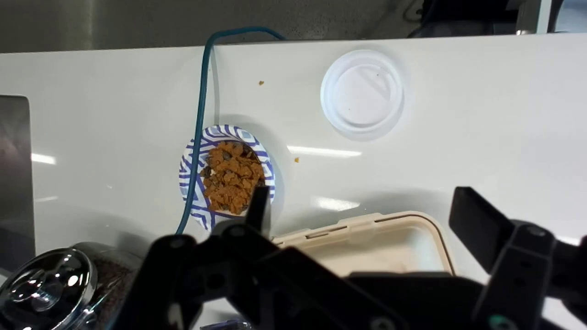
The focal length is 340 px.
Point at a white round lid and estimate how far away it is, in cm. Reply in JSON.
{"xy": [361, 90], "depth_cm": 38.7}
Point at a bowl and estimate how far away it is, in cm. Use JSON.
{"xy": [218, 133], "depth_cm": 43.8}
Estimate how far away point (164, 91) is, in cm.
51.4
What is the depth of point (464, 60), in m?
0.342
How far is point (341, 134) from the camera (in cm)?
40.1
